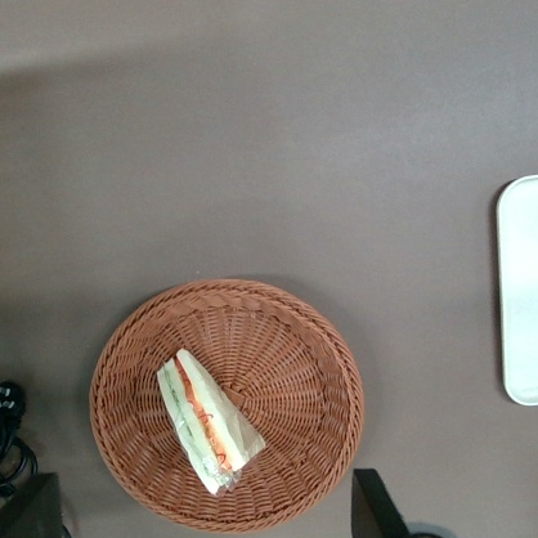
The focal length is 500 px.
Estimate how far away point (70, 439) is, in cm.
59.8
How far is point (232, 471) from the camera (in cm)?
47.2
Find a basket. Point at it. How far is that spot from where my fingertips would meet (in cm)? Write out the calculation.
Where the fingertips would meet: at (234, 470), depth ~ 16.3 cm
Basket: at (308, 471), depth ~ 57.7 cm
Forward = object depth - fingertip depth = 57.7 - 16.3 = 41.4 cm
Right of the fingertips ~ 5.5 cm
Down from the fingertips ~ 13.4 cm
Distance = sqrt(forward**2 + right**2 + down**2) = sqrt(41.4**2 + 5.5**2 + 13.4**2) = 43.9 cm
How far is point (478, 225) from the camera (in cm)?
55.0
